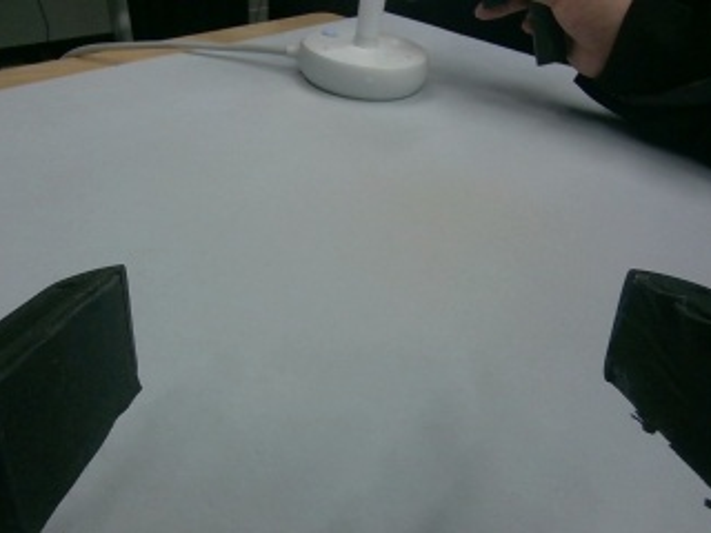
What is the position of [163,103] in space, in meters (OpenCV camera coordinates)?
(-0.148, -0.126, 0.362)

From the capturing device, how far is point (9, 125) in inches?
12.11

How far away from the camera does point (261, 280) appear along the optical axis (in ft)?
0.742

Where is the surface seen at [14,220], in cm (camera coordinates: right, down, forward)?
(-17.5, -2.3, 23.5)

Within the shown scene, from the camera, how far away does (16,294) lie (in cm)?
19.9

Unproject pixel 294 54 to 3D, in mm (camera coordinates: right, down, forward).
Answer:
(-60, -208, 468)

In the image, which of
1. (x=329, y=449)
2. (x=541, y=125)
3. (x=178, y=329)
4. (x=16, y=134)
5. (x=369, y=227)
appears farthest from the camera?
(x=541, y=125)

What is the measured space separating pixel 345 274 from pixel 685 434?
17.3 centimetres

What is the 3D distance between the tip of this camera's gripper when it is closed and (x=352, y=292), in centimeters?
11.6

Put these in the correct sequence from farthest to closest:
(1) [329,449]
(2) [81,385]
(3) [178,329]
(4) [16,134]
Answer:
(4) [16,134]
(3) [178,329]
(1) [329,449]
(2) [81,385]

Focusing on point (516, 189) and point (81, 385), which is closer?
point (81, 385)

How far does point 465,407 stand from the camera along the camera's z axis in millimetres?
188

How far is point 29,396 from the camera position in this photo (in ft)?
0.199

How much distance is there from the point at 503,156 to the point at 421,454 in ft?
0.839

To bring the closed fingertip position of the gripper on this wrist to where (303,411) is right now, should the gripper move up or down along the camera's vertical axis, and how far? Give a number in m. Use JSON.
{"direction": "down", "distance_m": 0.046}

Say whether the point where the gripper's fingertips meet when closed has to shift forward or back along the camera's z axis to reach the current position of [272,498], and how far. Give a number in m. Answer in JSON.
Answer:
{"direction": "forward", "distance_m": 0.037}

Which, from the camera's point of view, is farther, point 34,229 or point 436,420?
point 34,229

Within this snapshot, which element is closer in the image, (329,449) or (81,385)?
(81,385)

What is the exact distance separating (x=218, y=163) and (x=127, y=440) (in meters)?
0.193

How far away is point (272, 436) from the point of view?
167mm

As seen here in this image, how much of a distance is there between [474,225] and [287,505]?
191 mm

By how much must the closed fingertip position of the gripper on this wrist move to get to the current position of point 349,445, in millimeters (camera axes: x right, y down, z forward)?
(-4, 55, 55)

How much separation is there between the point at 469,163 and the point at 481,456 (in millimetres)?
226

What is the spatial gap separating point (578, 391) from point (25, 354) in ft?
0.654

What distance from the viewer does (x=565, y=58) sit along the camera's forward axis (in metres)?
0.409

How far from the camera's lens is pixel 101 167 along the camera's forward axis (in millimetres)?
284

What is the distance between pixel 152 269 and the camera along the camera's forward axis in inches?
8.75
